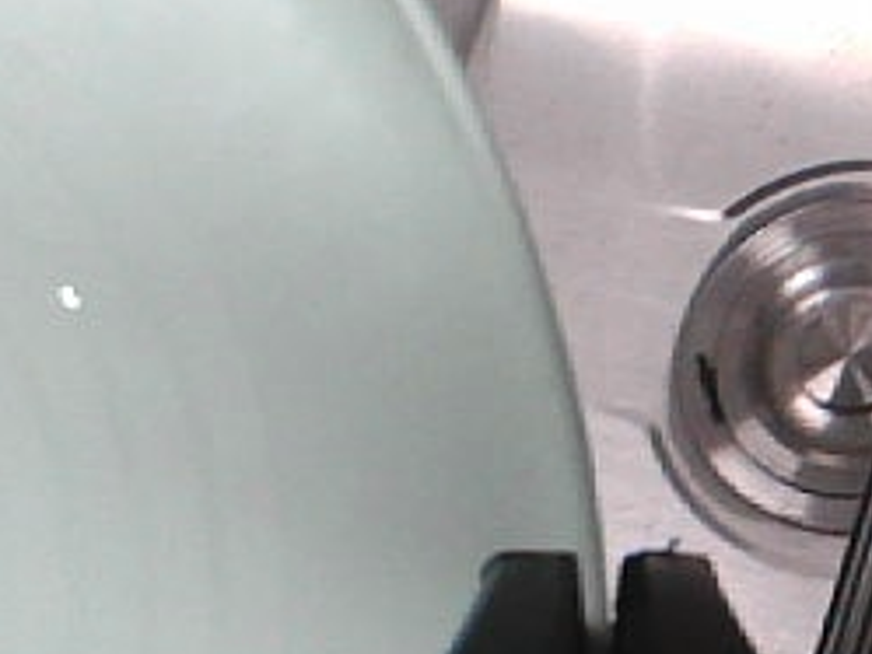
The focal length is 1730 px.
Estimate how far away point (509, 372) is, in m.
0.13
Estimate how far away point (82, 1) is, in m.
0.15
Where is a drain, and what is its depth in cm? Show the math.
Pixel: (803, 309)
Endpoints: (730, 536), (852, 171)
Size in pixels = sqrt((852 - 730)^2 + (536 - 171)^2) = 385 px
True size: about 12.2 cm
Depth = focal length * true size / size in pixels = 1730 * 12.2 / 385 = 54.8 cm
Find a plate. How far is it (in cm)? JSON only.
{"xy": [26, 372], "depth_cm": 14.7}
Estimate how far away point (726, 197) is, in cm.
56.5
